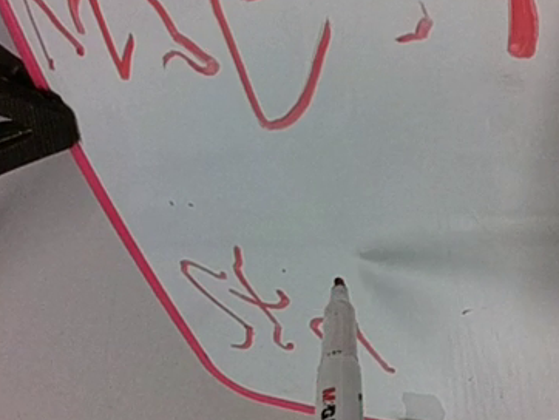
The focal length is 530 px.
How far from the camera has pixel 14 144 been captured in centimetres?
17.4

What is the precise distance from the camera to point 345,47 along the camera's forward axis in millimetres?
112

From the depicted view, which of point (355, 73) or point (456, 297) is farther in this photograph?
point (456, 297)

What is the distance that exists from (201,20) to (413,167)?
0.206 feet

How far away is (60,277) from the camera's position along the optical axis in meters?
0.40

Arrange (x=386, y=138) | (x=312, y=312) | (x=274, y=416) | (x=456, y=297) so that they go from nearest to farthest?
(x=386, y=138) → (x=456, y=297) → (x=312, y=312) → (x=274, y=416)

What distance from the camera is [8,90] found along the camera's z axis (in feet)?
0.53

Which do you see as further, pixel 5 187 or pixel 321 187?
pixel 5 187

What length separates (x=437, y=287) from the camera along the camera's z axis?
147 millimetres

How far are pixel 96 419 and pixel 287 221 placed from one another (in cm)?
24.5

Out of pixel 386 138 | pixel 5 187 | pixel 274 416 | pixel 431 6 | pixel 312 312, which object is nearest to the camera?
pixel 431 6

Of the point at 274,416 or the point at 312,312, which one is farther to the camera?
the point at 274,416

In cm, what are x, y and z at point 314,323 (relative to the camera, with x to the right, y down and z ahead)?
(1.2, 4.0, 18.6)

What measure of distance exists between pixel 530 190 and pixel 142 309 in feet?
0.92

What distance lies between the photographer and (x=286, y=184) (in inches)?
5.82

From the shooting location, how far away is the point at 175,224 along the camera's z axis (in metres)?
0.18

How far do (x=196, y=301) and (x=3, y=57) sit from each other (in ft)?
0.40

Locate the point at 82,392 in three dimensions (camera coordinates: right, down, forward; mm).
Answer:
(-137, 123, 335)

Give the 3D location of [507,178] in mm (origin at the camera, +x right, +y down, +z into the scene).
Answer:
(52, -7, 114)

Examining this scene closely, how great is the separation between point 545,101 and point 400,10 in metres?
0.04

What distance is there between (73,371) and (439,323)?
0.28m

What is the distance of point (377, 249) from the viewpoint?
0.485 feet

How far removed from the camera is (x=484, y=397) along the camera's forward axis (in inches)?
6.80
